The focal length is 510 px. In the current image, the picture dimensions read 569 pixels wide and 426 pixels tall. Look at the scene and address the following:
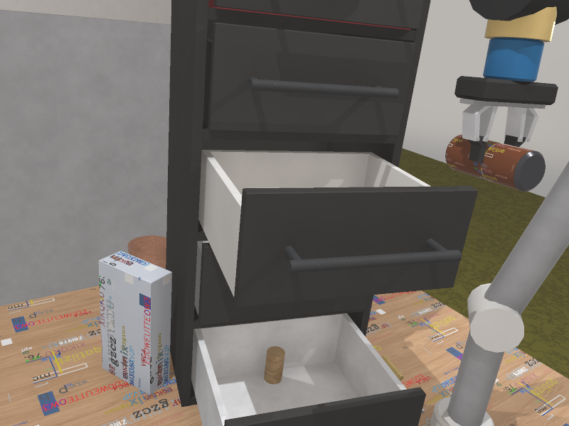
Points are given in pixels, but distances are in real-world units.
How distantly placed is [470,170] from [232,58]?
0.381 metres

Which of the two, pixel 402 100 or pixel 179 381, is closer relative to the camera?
pixel 402 100

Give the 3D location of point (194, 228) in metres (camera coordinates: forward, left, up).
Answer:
(0.578, 0.103, -0.018)

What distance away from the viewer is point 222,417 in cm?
52.8

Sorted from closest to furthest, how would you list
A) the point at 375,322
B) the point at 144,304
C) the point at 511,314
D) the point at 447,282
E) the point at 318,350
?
1. the point at 447,282
2. the point at 511,314
3. the point at 144,304
4. the point at 318,350
5. the point at 375,322

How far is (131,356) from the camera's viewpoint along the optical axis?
2.228 ft

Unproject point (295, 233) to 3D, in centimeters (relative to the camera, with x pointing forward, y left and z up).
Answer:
(43.1, -0.9, -1.8)

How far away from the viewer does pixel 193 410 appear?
665mm

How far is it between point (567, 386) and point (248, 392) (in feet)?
1.659

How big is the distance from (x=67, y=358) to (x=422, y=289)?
52.5 cm

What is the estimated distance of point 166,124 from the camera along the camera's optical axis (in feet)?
4.102

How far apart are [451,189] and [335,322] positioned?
0.336 metres

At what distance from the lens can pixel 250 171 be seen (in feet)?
1.992

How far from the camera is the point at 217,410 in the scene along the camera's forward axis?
542 mm

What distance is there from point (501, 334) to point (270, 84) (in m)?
0.381

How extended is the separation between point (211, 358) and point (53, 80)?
2.375ft

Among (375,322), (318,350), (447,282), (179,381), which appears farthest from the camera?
(375,322)

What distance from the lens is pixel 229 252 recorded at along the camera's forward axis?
470 millimetres

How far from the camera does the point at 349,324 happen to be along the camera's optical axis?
717mm

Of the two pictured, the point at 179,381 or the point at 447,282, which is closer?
the point at 447,282

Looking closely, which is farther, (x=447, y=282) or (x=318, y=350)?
(x=318, y=350)

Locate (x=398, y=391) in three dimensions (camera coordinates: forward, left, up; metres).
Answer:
(0.564, -0.127, -0.200)

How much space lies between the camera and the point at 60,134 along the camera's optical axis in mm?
1115
